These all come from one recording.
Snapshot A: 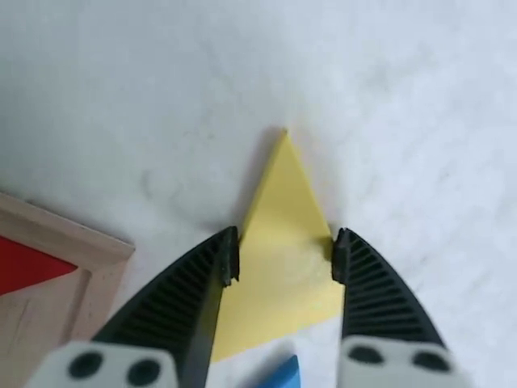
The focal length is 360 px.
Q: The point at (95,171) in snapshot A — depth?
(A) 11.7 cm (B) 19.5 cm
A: A
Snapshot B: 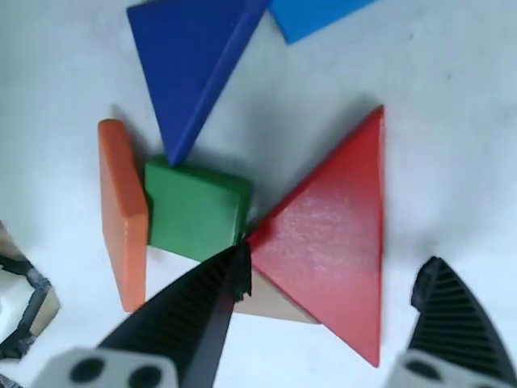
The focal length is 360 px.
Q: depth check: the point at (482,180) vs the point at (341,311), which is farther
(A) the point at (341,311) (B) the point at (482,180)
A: A
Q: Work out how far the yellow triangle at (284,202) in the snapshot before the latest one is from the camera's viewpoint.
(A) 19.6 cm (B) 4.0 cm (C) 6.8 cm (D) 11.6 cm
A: D
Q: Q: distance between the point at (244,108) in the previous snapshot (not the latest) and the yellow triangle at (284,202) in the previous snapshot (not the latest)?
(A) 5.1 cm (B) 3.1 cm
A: B
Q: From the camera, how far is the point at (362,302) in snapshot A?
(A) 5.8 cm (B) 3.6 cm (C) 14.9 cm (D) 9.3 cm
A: D
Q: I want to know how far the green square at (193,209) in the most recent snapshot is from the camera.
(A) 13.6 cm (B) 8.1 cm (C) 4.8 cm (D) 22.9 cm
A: A
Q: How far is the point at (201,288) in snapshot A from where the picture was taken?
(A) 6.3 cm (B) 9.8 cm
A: B
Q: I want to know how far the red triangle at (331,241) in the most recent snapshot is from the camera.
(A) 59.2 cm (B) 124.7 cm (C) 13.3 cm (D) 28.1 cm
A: C
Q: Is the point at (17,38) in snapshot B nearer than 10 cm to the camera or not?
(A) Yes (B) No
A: B
